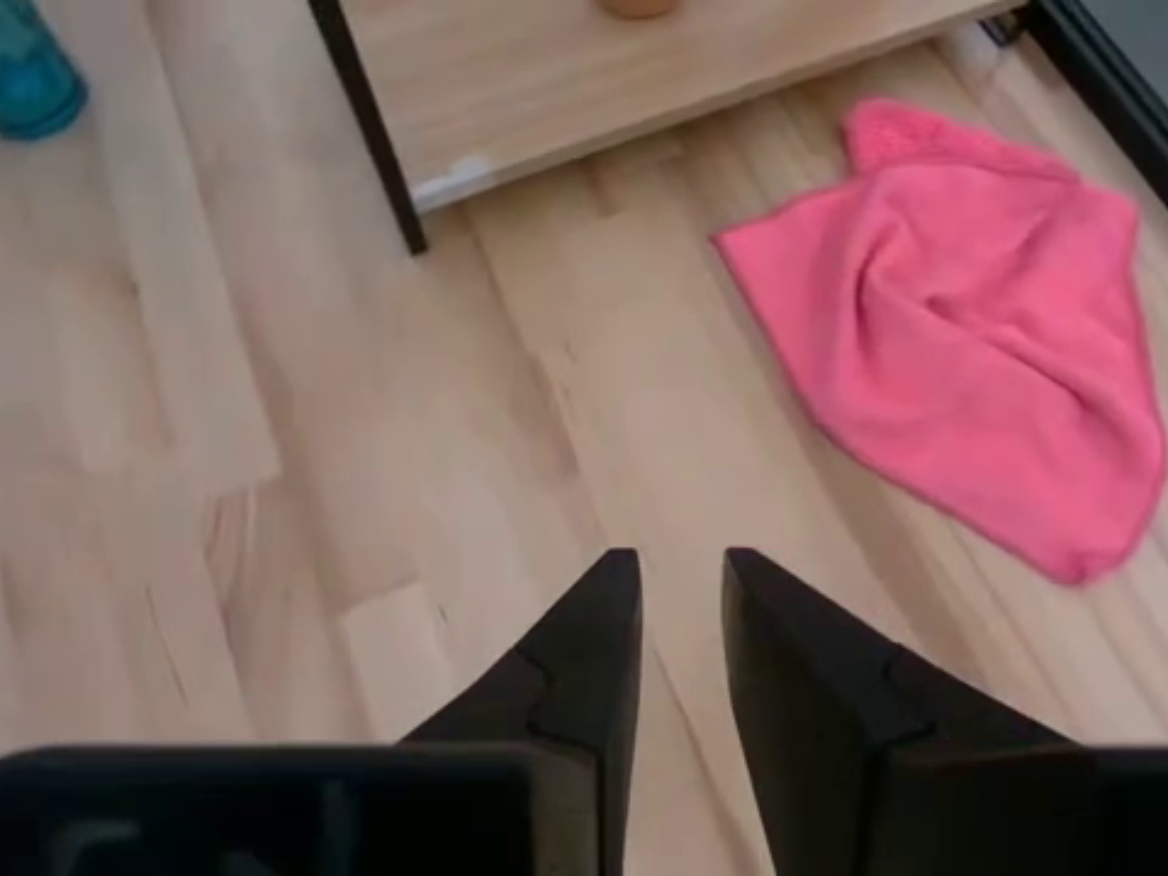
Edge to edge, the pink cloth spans 0.233 metres.
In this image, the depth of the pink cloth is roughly 0.423 metres.
